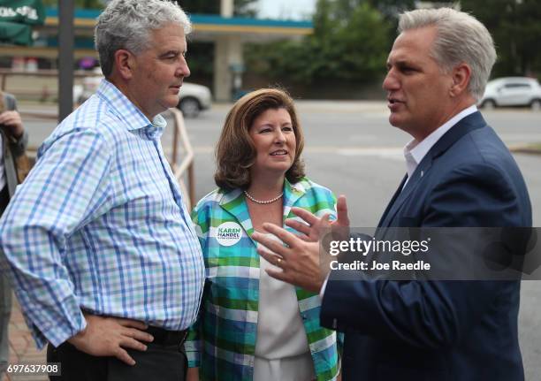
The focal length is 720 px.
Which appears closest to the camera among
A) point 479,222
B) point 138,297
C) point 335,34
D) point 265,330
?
point 479,222

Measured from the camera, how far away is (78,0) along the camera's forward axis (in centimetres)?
5597

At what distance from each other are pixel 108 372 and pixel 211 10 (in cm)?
4981

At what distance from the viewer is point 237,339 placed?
280 centimetres

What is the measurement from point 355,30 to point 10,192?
4778cm

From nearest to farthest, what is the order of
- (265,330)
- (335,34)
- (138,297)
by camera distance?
(138,297) < (265,330) < (335,34)

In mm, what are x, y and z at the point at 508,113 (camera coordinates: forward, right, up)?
(29438, 9734, 3142)

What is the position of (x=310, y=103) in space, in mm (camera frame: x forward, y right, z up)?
(38938, 2174, 4682)

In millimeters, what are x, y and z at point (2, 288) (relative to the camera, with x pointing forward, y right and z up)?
(4152, -1546, -566)

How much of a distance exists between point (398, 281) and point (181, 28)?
112 centimetres

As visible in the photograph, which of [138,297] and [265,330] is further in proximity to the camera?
[265,330]

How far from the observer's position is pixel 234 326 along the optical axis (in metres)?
2.80

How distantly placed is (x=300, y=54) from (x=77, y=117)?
154 feet

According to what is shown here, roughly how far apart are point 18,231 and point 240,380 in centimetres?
118

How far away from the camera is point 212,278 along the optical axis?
281cm

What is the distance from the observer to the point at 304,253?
6.72 ft

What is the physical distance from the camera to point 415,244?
6.58 ft

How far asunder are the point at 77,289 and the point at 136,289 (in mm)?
178

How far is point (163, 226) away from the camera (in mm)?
2299

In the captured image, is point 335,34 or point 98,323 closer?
point 98,323

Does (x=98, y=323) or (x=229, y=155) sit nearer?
(x=98, y=323)

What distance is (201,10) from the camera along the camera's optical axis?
1975 inches

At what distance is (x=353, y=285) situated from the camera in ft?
6.51
